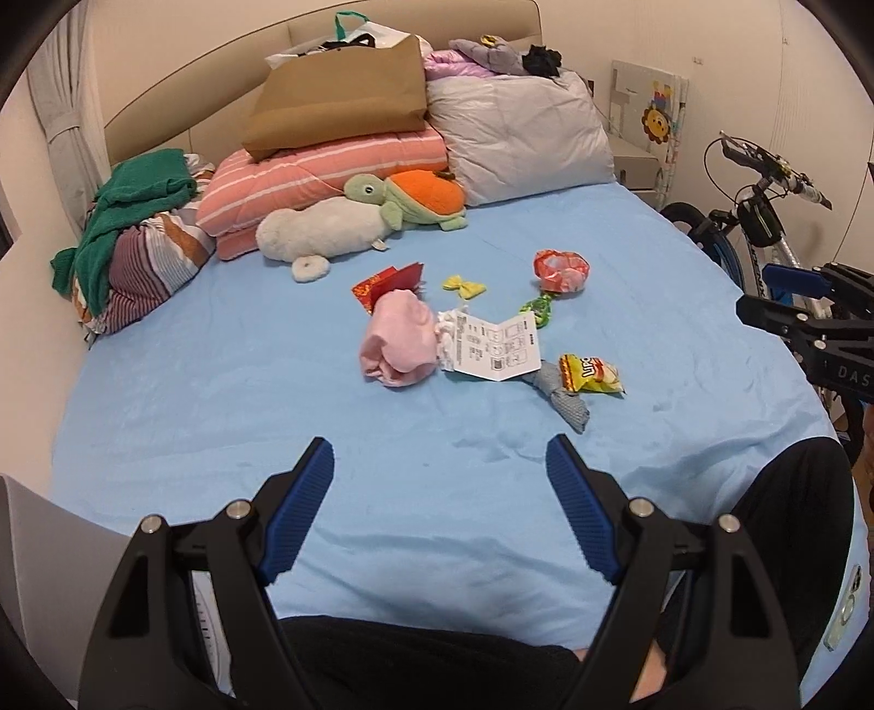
If the orange-and-white plastic wrapper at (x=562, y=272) tows the plush turtle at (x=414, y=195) behind it, which way is the pair heading in the image, right or left?
Answer: right
If the camera were centred on the plush turtle and should pan to centre the orange-and-white plastic wrapper, which pan direction would be an error, right or left?
Answer: left
If the gripper ignored the item closer to the image's top edge, which of the white instruction leaflet or the plush turtle would it pick?
Answer: the white instruction leaflet
